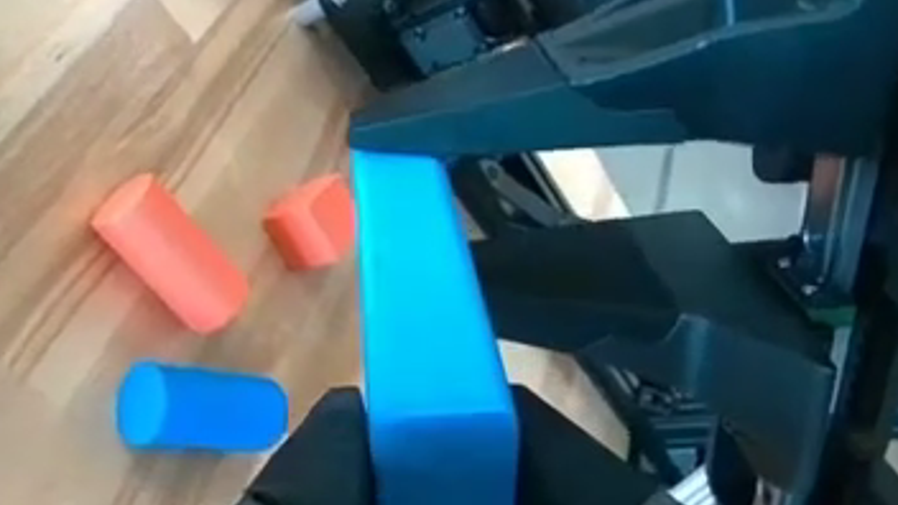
Prompt: Does the blue cylinder have a width smaller than 4 cm? True or false?
Response: True

Prompt: From the red-orange block at (x=312, y=212), which vertical direction in the image leads to the blue cylinder? Say up or down.
Response: Down

Prompt: Tell me: right or left, which way does the blue cylinder have to move to be centred across the width of the photo?
Response: Right

